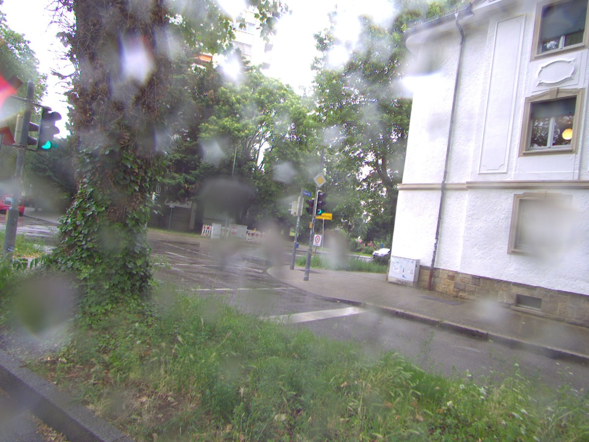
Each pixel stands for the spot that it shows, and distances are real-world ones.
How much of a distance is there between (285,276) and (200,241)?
58.1 ft

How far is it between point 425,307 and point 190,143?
3130cm

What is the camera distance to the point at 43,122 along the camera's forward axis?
7.24 metres

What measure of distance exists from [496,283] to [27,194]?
12.4m

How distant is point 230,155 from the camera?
33585mm

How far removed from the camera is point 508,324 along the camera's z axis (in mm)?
8676

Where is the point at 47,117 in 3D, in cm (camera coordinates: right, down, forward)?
(-475, -191, 730)

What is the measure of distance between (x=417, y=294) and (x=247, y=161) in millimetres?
28929

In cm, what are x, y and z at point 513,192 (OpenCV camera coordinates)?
(695, -87, 1124)

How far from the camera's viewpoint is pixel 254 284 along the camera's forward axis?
10489mm

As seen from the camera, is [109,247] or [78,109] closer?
[109,247]

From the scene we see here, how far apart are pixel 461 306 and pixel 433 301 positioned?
2.80 ft

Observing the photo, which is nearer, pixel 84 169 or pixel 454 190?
pixel 454 190

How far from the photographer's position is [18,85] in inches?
276

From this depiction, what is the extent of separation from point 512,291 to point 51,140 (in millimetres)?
12541

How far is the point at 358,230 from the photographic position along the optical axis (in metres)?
63.0

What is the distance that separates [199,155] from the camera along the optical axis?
3452 centimetres

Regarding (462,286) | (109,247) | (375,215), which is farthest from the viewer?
(375,215)

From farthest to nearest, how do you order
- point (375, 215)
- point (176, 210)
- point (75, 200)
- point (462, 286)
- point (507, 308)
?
point (176, 210) → point (75, 200) → point (375, 215) → point (462, 286) → point (507, 308)

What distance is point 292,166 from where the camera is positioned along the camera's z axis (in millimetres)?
39330

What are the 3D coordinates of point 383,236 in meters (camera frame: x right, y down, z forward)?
(16.01, 2.68, 64.83)

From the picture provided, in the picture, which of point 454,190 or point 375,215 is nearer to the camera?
point 454,190

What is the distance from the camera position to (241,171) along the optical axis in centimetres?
3510
